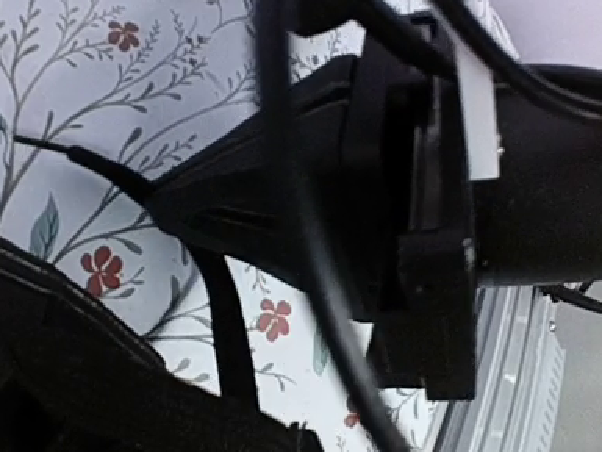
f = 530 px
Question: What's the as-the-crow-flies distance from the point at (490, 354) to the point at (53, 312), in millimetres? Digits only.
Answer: 294

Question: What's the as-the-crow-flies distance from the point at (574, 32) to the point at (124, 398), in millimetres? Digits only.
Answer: 629

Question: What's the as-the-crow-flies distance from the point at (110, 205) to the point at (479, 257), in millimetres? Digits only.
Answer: 114

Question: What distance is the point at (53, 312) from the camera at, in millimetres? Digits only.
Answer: 108

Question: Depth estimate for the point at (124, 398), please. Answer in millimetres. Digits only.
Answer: 110

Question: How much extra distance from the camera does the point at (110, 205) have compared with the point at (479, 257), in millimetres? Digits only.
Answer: 46

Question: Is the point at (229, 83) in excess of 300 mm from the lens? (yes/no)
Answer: no

